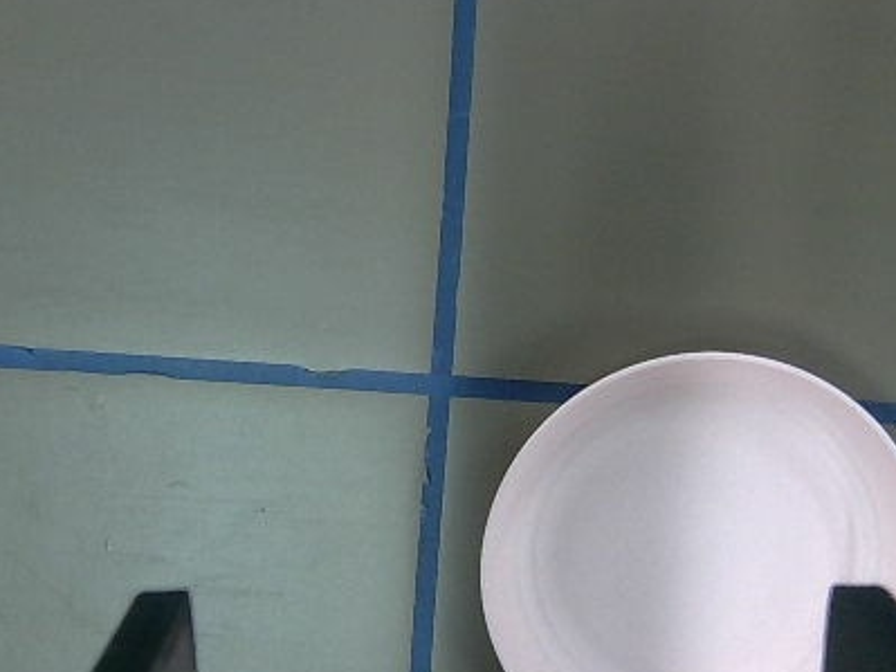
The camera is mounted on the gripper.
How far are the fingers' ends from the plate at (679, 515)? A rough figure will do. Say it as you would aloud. Three hundred forty-three millimetres
